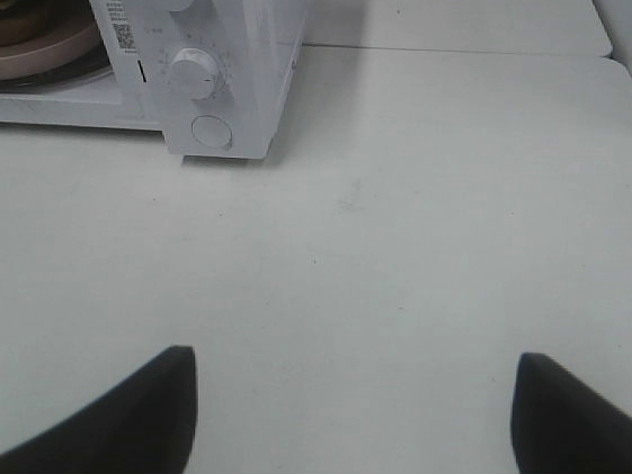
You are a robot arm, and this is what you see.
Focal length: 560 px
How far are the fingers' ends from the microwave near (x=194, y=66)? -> 38.4cm
